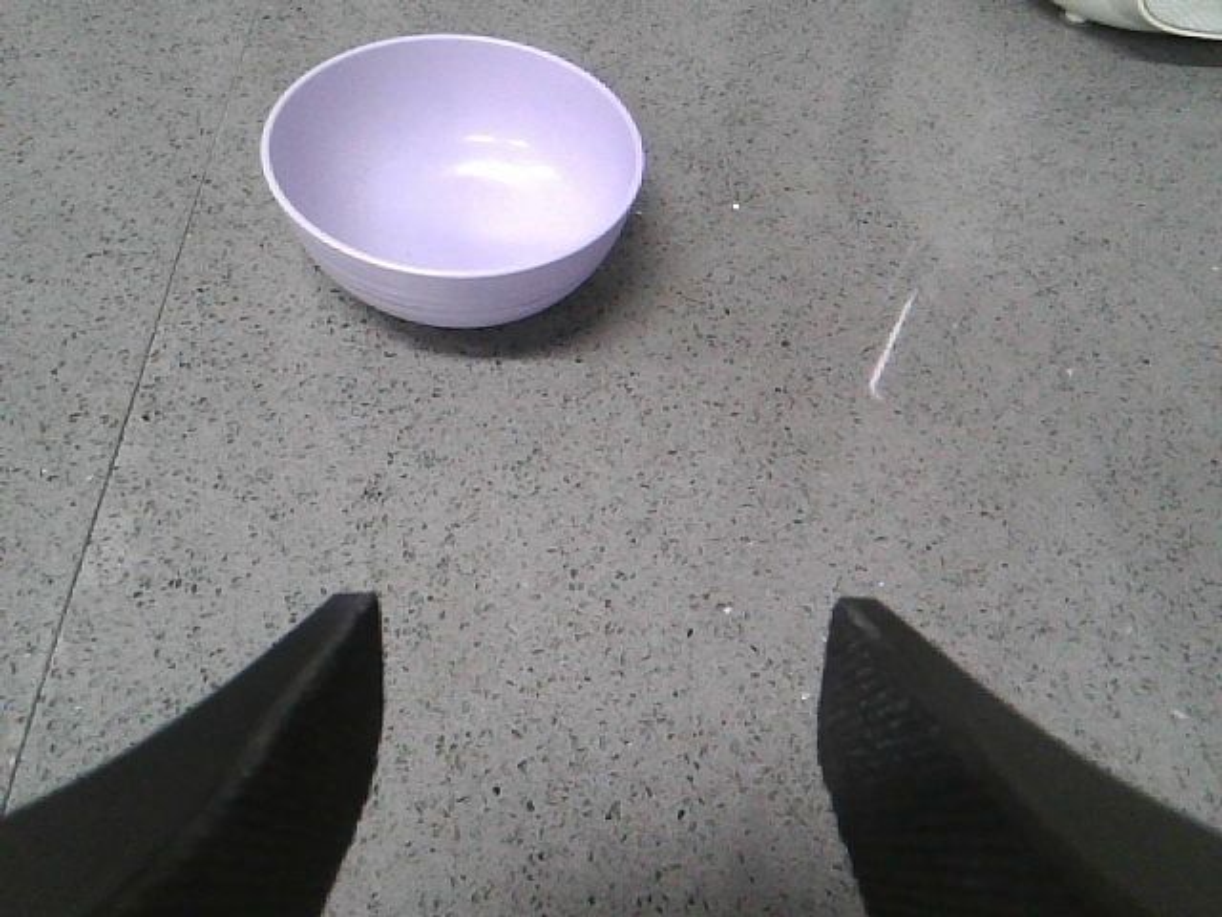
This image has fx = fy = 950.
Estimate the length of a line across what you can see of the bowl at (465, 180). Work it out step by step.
True size ≈ 12.7 cm
Endpoints: (268, 180), (640, 180)
Apparent size = 640 - 268 = 372 px
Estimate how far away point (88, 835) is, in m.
0.066
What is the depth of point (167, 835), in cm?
6.7
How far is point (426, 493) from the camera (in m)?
0.320
